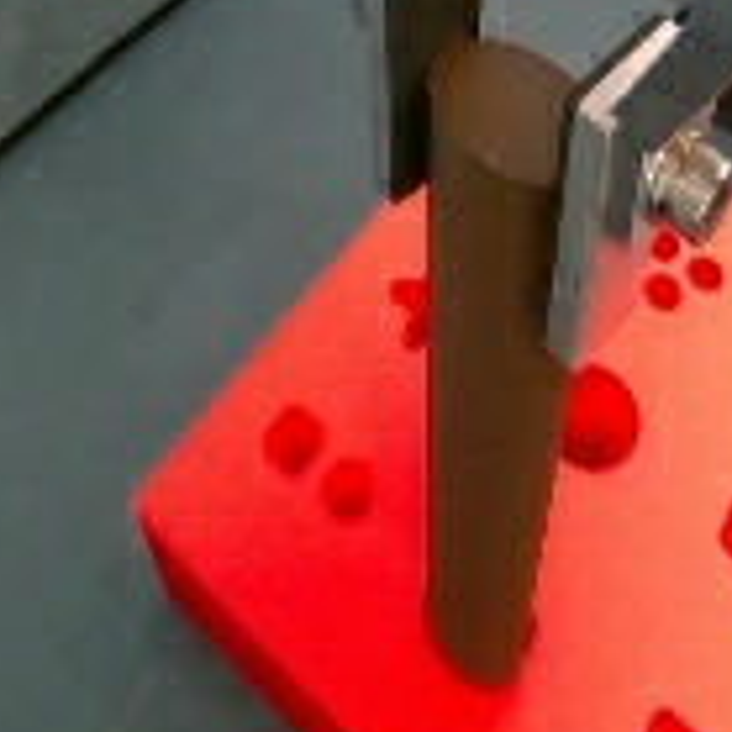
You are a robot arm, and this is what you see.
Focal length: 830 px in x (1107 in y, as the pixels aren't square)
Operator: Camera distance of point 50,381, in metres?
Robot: Somewhere near 0.37 m.
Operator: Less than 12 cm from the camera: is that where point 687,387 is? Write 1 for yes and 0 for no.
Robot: 0
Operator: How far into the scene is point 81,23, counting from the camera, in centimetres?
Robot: It's about 45 cm away.
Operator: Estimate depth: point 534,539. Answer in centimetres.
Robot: About 19 cm.
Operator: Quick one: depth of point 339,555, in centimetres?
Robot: It's 27 cm away.
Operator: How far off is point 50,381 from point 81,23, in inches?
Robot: Roughly 6 in in a straight line.
